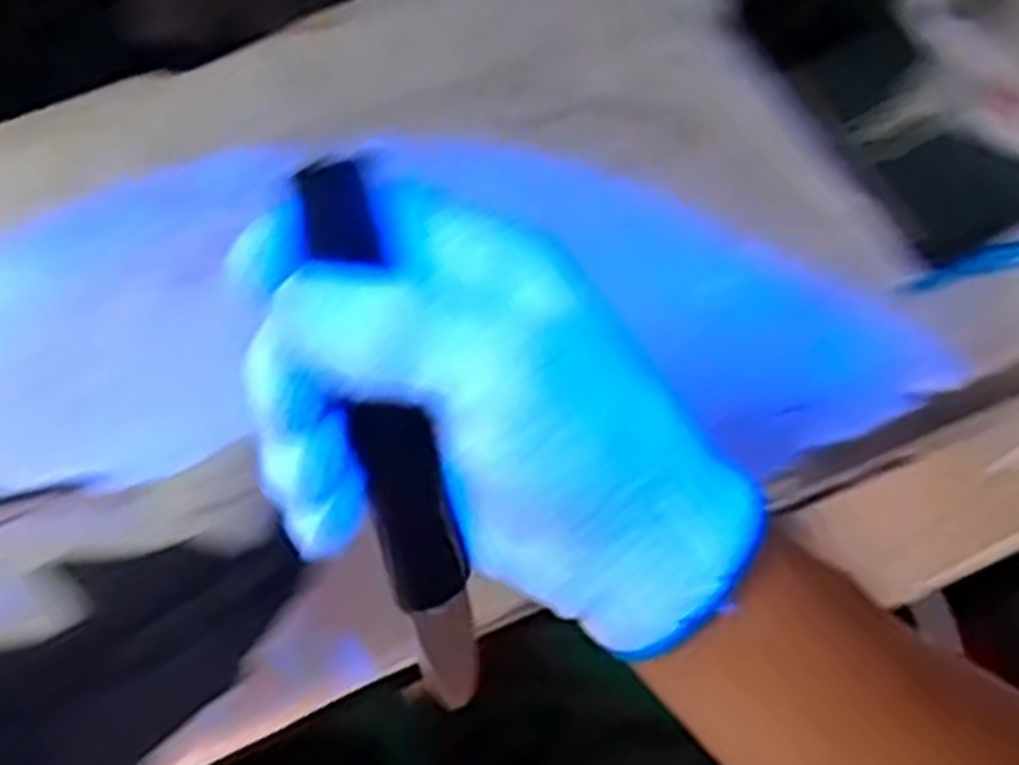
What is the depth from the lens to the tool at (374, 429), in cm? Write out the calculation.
Opposite edges: (317, 161), (466, 705)
Physical size across the view ≈ 16.2 cm
Apparent size = √((466 - 317)² + (705 - 161)²) = 564 px
Focal length ≈ 1080 px
Distance = focal length × physical size / apparent size = 1080 × 16.2 / 564 = 31.0 cm
